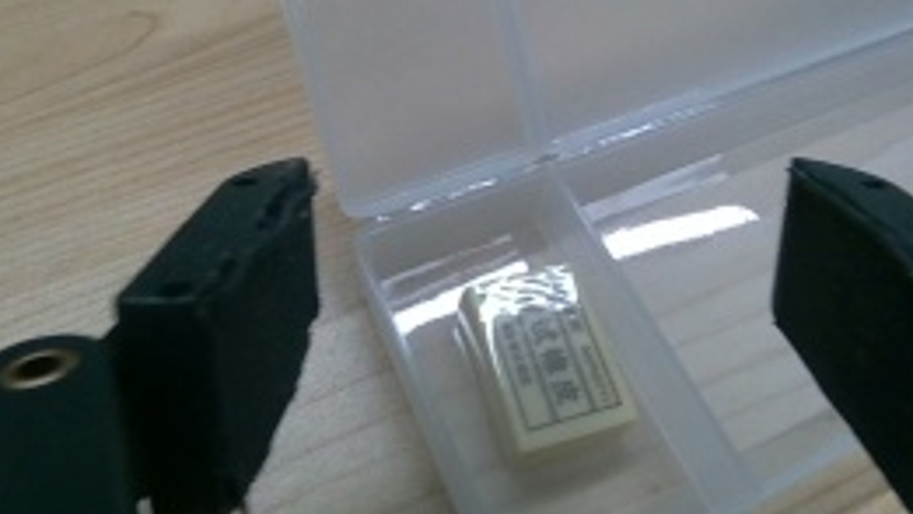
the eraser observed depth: 13.8 centimeters
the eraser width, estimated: 2.5 centimeters
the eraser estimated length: 3.5 centimeters
